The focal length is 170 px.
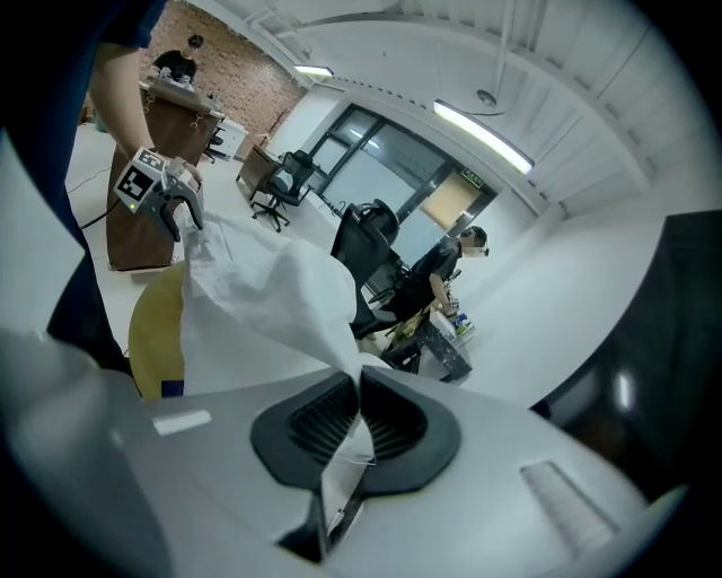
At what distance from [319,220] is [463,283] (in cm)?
222.3

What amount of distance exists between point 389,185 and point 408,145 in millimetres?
870

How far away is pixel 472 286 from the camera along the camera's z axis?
1.963 meters

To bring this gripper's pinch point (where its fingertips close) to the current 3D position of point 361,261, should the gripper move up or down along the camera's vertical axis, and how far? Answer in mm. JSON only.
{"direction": "up", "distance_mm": 155}

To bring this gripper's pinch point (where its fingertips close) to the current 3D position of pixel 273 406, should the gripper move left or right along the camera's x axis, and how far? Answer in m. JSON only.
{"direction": "left", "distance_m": 0.028}

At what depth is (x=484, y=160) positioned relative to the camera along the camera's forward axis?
177.1 centimetres

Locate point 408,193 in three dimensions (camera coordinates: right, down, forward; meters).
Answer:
(0.802, -1.494, 2.656)

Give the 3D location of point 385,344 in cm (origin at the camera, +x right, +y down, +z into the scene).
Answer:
(30.8, 82.2, 213.4)

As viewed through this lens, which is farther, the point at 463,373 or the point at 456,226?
the point at 456,226

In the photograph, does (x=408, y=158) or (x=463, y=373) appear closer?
(x=463, y=373)

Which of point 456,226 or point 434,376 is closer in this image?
point 434,376

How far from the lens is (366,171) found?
2902 mm

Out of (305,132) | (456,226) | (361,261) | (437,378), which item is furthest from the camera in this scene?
(305,132)

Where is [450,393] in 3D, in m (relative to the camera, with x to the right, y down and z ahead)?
(0.041, 0.052, 0.065)

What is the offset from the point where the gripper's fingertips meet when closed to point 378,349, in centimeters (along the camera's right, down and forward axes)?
(21.0, 76.1, 186.0)

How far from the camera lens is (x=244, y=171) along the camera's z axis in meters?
2.355

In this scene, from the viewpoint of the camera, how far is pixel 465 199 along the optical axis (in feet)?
7.560

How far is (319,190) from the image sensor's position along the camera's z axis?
330.3 cm

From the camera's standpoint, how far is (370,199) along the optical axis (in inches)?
115.17

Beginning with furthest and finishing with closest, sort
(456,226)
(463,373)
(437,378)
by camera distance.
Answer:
1. (456,226)
2. (437,378)
3. (463,373)

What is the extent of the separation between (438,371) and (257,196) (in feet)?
11.559

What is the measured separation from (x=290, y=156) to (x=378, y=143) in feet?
5.525

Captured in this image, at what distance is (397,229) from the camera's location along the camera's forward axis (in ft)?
2.570

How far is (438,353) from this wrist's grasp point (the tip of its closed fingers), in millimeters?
1227

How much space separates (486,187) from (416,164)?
4.000ft

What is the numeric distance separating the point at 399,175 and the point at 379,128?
120.0 cm

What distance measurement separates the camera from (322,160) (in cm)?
322.1
